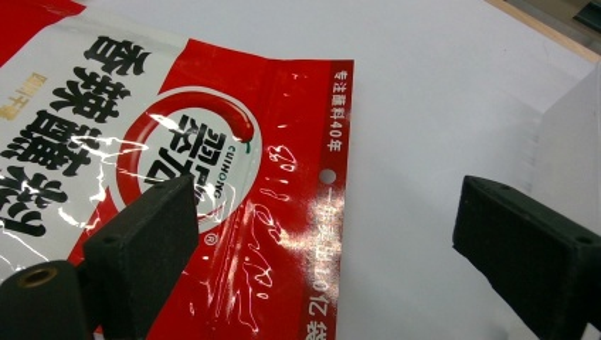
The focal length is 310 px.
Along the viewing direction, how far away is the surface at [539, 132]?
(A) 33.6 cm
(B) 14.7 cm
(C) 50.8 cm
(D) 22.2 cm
D
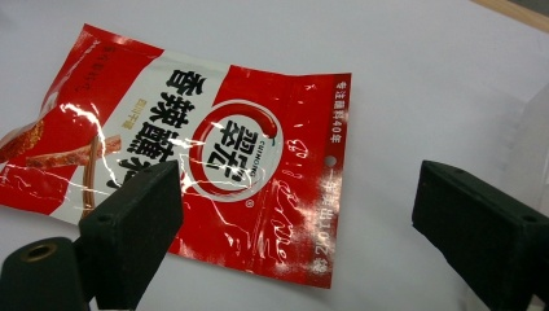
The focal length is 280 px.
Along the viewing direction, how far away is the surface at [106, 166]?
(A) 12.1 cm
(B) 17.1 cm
B
